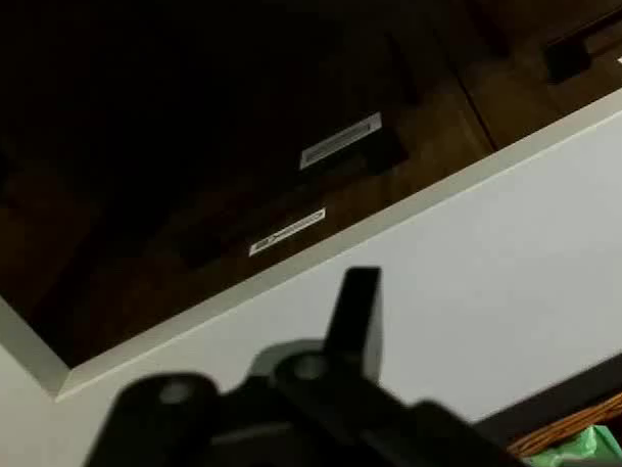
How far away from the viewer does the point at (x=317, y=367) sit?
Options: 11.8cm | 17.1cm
11.8cm
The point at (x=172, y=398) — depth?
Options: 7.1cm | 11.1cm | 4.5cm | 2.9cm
11.1cm
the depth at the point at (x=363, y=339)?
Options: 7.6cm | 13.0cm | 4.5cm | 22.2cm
13.0cm
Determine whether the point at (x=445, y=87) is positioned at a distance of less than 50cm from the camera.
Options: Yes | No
No
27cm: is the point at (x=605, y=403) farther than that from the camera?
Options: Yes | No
Yes
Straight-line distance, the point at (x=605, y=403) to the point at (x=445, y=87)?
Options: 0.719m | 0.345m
0.345m
